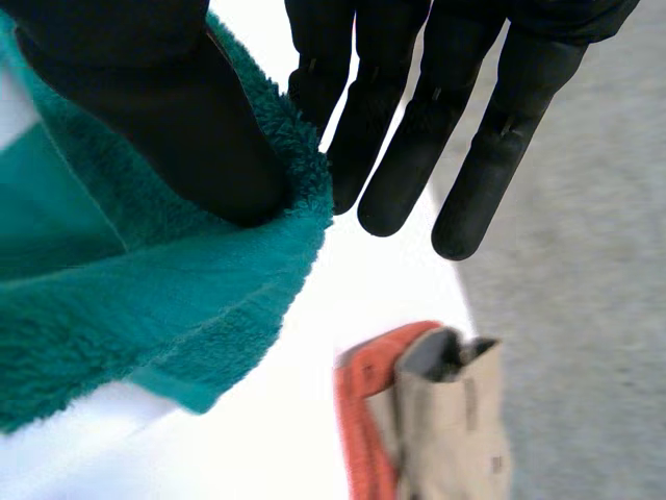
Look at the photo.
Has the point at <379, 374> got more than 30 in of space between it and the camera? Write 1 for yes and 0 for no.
0
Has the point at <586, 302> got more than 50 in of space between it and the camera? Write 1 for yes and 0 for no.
0
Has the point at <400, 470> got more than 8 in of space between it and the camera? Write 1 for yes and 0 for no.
1
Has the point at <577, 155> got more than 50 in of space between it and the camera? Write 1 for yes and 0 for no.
0
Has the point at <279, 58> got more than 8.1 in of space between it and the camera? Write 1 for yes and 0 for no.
1
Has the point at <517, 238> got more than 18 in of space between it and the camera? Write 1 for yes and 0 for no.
1
